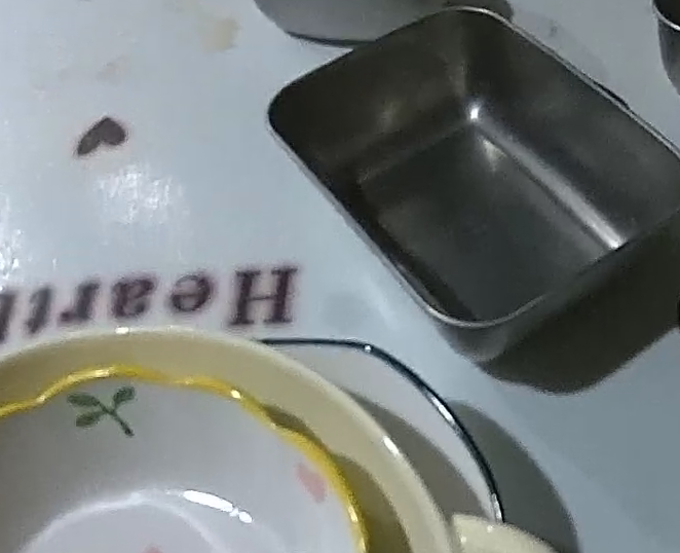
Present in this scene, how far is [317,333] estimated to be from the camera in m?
0.271

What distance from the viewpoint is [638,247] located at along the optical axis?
22.8cm

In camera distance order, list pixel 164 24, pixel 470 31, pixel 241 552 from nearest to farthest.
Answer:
pixel 241 552
pixel 470 31
pixel 164 24

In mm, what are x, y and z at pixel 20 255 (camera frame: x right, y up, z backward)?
(-145, 13, -325)

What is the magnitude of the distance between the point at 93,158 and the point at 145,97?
0.044 meters

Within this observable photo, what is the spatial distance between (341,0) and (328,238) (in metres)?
0.120

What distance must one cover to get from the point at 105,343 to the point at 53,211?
0.176 metres

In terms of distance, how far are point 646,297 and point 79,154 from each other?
10.40 inches

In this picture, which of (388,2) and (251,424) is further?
(388,2)

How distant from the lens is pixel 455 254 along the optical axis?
279 mm

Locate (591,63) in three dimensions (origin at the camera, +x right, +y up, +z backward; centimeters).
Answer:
(11.3, 10.1, -33.0)

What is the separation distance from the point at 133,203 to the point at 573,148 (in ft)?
0.611

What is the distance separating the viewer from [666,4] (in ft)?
0.937

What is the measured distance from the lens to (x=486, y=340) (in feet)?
0.737

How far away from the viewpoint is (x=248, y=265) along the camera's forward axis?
295mm

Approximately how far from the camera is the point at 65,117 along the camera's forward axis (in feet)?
1.239

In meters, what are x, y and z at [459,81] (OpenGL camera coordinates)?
(0.049, 0.082, -0.307)

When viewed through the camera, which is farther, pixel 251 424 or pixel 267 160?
pixel 267 160

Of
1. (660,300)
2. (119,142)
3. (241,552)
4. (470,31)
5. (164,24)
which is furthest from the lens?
(164,24)

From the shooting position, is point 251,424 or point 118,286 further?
point 118,286

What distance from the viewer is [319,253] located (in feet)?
0.957

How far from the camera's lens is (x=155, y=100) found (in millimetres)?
368

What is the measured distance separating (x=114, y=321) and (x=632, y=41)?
10.44 inches
